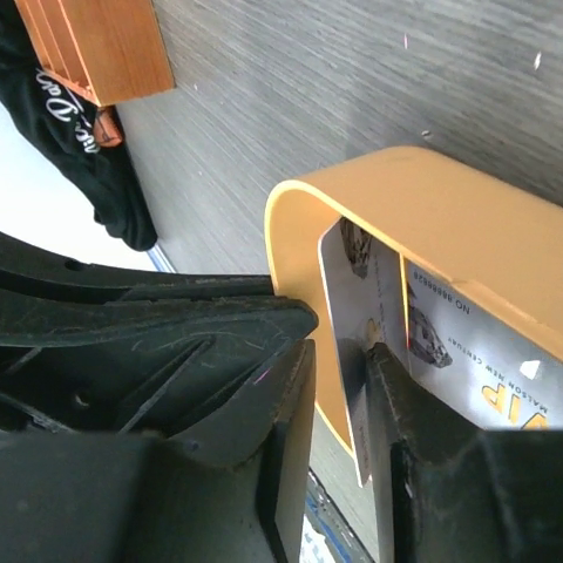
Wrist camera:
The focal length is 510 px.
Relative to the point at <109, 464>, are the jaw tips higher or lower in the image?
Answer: higher
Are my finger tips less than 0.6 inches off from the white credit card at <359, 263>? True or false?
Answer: false
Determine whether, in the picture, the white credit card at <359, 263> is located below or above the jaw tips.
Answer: above
